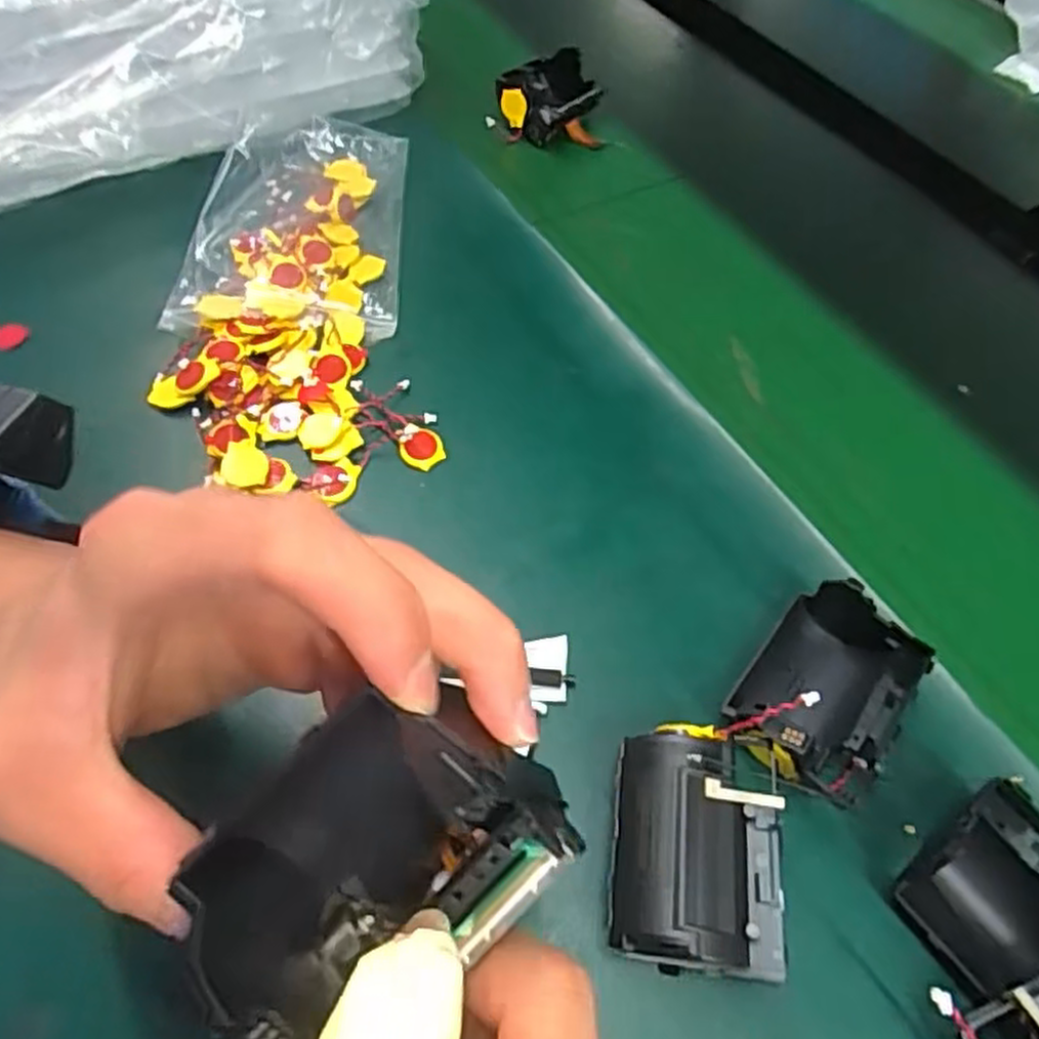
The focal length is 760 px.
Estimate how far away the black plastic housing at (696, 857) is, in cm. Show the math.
Edge pixels: (693, 735), (693, 972)
Real span ≈ 7.9 cm
Span in the image = 972 - 735 = 237 px
Depth = focal length * real span / span in the image = 760 * 7.9 / 237 = 25.3 cm
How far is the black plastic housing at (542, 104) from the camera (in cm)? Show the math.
Edge pixels: (495, 96), (603, 96)
Real span ≈ 7.7 cm
Span in the image = 603 - 495 = 108 px
Depth = focal length * real span / span in the image = 760 * 7.7 / 108 = 54.2 cm
